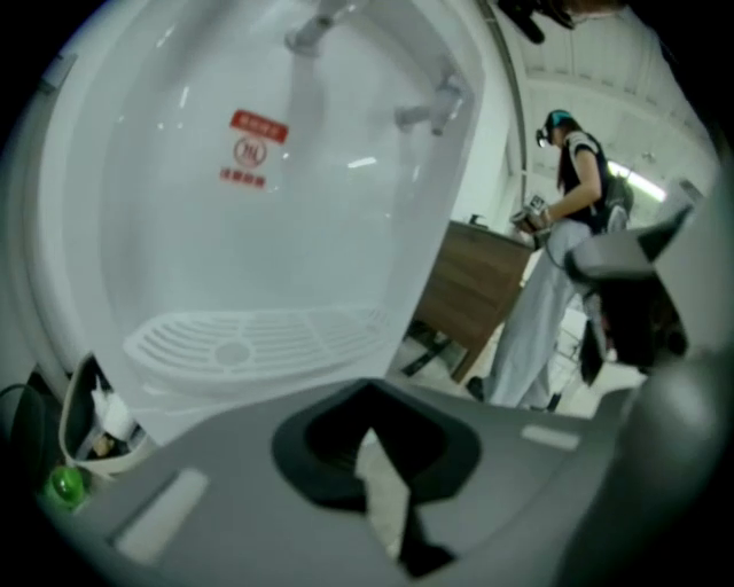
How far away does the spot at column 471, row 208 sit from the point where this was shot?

108.2cm

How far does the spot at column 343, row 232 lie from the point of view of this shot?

14.1cm

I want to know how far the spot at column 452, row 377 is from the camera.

84.1cm

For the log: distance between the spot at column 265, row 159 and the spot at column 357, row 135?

7.3cm

